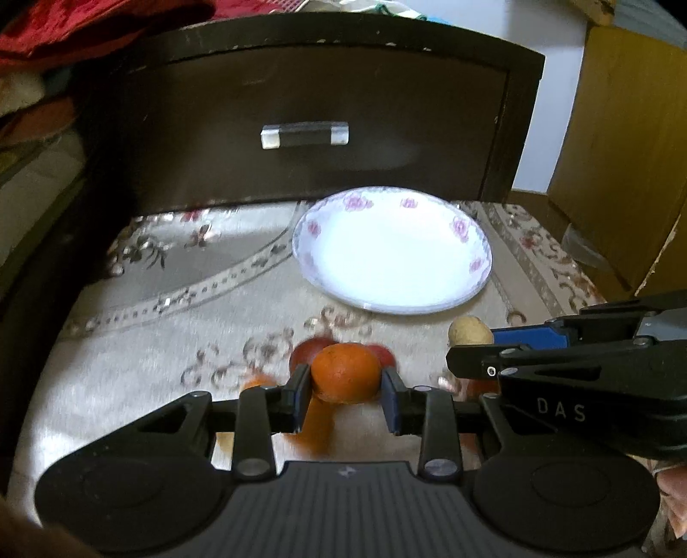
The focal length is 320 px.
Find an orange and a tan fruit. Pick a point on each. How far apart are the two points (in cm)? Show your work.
Orange: at (345, 372), depth ~ 13.7 cm
Tan fruit: at (470, 330), depth ~ 17.4 cm
Offset in the image plane ~ 7.3 cm
Depth offset = 17.4 - 13.7 = 3.7 cm
Straight-line distance = sqrt(offset in the image plane**2 + depth offset**2) = sqrt(7.3**2 + 3.7**2) = 8.2 cm
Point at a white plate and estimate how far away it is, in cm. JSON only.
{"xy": [462, 227], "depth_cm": 30.8}
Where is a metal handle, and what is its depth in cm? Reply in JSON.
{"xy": [303, 134], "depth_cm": 29.5}
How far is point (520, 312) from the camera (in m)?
0.264
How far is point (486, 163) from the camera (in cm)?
35.2
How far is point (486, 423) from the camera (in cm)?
8.3
